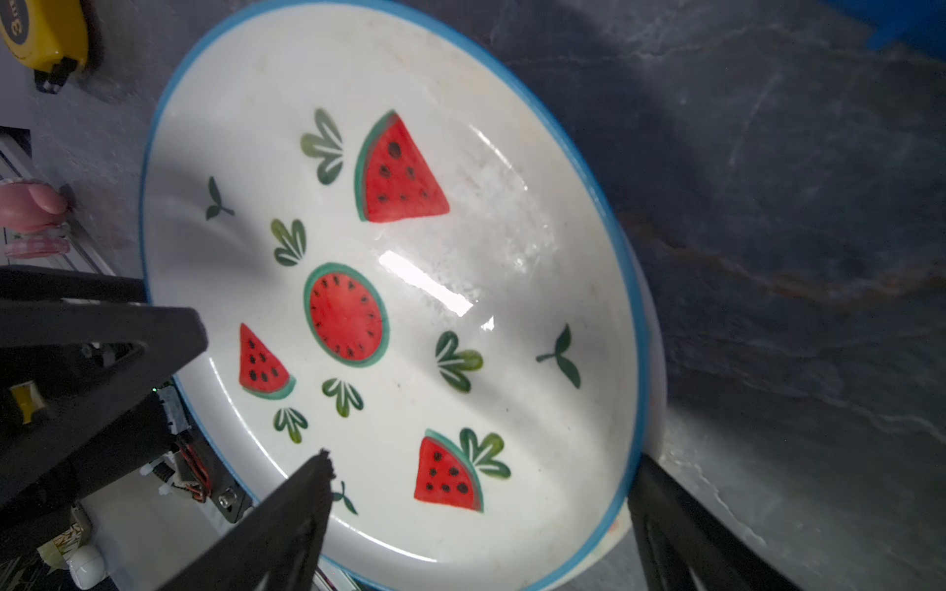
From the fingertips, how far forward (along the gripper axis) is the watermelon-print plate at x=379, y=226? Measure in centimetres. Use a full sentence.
The watermelon-print plate at x=379, y=226 lies ahead of the gripper tips, along the gripper axis, by 5.3 centimetres.

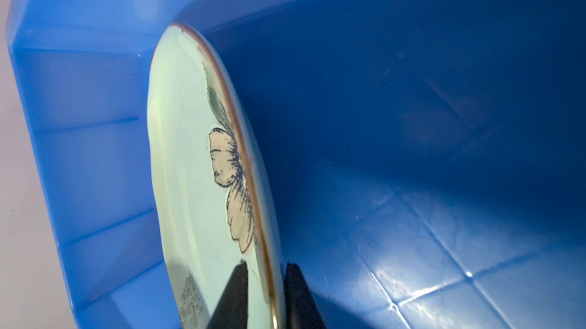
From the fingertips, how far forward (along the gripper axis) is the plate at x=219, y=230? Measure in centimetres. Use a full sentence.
The plate at x=219, y=230 lies ahead of the gripper tips, along the gripper axis, by 5.1 centimetres.

